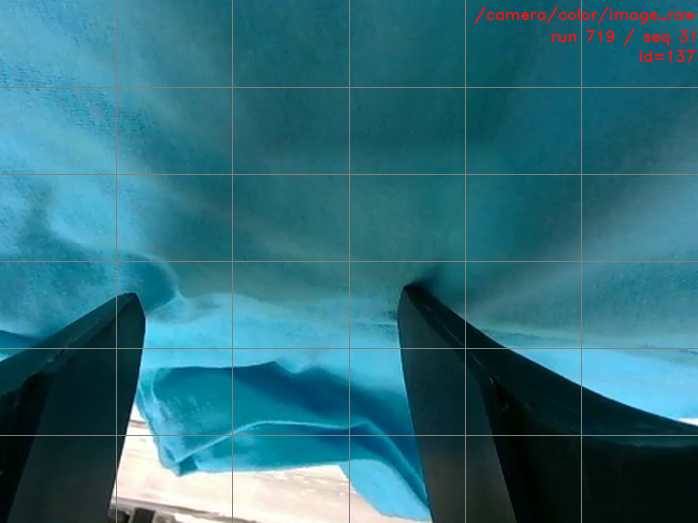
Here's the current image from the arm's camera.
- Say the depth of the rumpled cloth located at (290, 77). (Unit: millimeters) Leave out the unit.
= 93
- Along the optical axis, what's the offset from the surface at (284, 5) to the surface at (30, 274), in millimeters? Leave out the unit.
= 60
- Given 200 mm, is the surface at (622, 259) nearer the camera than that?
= yes
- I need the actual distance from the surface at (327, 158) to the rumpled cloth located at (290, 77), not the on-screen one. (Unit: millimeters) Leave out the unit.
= 19
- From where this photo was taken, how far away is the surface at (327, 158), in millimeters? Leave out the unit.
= 109
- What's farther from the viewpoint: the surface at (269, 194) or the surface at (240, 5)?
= surface at (269, 194)
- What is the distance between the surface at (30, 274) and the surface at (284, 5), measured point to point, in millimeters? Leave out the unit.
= 98
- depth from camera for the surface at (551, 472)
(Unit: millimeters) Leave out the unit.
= 66
